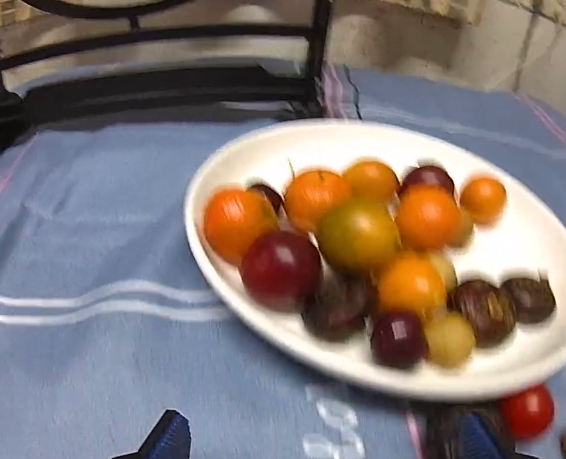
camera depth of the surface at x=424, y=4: 81.8cm.
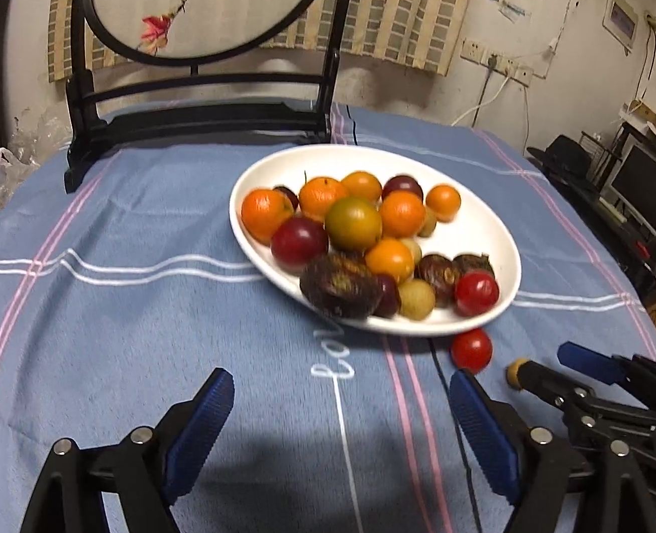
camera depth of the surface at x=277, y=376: 16.9cm.
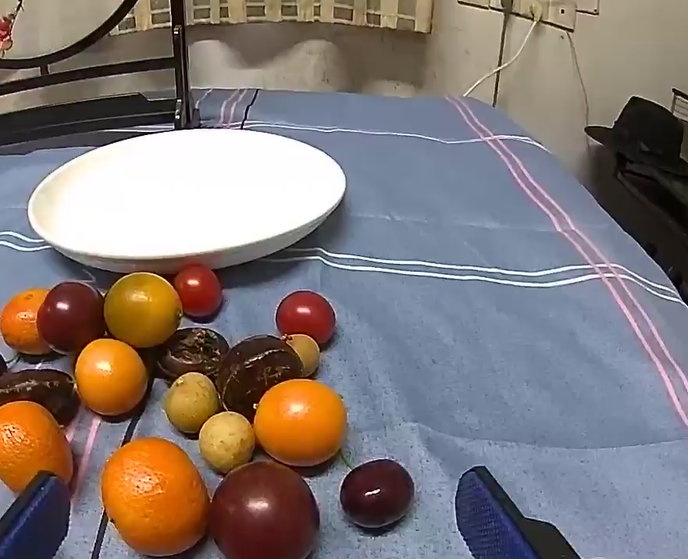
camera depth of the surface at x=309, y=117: 62.8cm.
